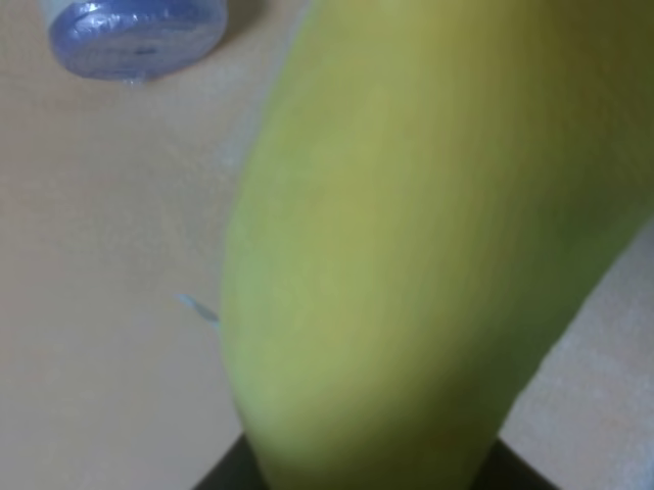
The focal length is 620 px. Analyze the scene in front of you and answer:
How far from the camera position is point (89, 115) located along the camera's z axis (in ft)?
0.874

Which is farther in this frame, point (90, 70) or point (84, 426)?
point (84, 426)

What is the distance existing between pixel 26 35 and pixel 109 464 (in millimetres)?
186

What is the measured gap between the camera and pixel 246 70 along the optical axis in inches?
10.44

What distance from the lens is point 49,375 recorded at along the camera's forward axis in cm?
26.6

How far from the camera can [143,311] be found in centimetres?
26.6

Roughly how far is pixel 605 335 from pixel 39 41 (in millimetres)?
270

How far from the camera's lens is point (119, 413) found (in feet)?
0.872

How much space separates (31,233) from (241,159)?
0.311 feet

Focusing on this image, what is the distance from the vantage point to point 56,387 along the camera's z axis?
0.266 m

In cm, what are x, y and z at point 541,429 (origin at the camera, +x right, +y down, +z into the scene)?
(9.1, 8.0, 26.6)

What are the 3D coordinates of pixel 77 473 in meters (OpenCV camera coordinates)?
(-0.105, 0.098, 0.266)

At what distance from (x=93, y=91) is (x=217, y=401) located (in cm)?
14.2

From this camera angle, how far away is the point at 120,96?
0.874 ft

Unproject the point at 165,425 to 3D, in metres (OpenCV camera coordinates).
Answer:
(-0.068, 0.078, 0.265)

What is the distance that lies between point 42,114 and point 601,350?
25.7 centimetres

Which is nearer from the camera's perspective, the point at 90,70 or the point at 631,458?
the point at 90,70

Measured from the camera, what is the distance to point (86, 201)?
26.6cm

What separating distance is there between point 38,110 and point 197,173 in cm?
7.2

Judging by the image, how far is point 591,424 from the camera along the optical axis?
0.266 metres

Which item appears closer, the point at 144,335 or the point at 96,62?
the point at 96,62
